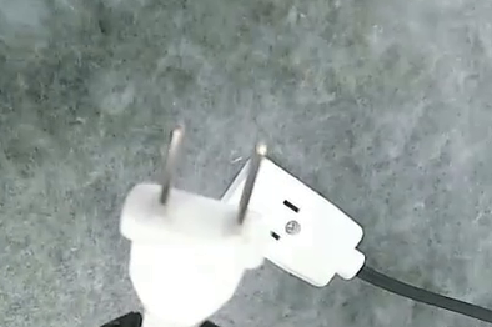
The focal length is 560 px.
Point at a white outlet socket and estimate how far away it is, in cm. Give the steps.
Location: (312, 244)
Edge pixels: (276, 263), (323, 197)
Size in the image = √((323 - 276)² + (263 - 197)²) = 81 px
Actual size ≈ 3.0 cm
Depth = focal length × actual size / size in the image = 560 × 3.0 / 81 = 20.7 cm
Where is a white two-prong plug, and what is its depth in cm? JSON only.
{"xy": [196, 244], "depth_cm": 11.3}
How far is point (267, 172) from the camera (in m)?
0.198
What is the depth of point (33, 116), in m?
0.204
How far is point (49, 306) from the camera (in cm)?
22.8
